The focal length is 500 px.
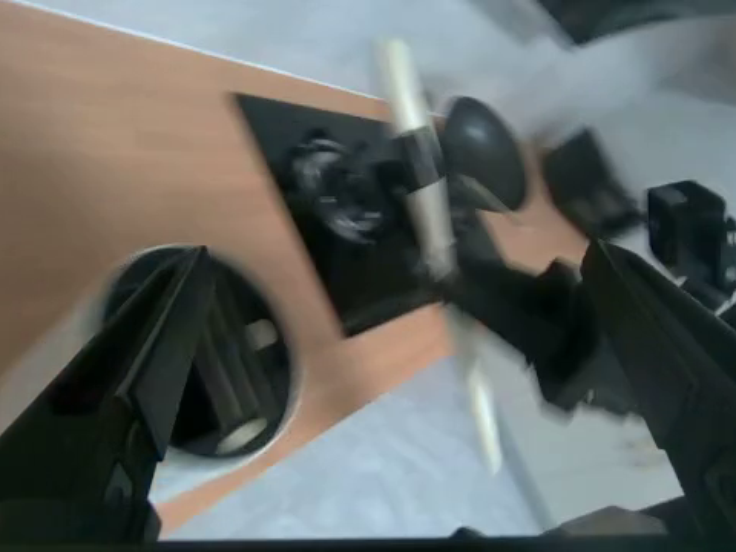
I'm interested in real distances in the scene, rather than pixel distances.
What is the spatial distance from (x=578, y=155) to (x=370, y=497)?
1.326 m

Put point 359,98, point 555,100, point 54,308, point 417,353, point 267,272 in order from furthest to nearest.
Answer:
1. point 555,100
2. point 359,98
3. point 417,353
4. point 267,272
5. point 54,308

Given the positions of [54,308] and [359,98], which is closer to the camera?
[54,308]

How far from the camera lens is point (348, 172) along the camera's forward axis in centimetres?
86.4

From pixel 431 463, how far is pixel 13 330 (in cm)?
178.5

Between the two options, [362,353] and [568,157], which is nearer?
[362,353]

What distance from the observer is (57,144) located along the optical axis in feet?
1.564

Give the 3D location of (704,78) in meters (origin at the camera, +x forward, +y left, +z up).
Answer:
(1.685, -1.141, 0.667)

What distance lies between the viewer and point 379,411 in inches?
72.34

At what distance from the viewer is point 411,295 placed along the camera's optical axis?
86.7cm

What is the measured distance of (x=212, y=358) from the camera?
293 mm

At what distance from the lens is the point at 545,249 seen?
1401 mm

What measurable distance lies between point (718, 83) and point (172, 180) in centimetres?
185.4

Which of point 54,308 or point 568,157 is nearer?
point 54,308

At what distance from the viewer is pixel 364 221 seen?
84.4 centimetres

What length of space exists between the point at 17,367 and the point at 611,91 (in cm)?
179.0

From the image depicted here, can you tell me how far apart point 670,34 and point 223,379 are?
1.632 m

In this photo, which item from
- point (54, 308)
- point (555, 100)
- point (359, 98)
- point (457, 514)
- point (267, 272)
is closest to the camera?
point (54, 308)

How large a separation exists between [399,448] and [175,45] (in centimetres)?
157.2

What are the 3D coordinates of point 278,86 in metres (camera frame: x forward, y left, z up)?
(0.813, 0.145, 0.308)

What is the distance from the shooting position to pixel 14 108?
1.507 feet

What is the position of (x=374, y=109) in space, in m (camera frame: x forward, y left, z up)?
(1.036, -0.015, 0.344)

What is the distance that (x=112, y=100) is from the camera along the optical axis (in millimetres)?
548
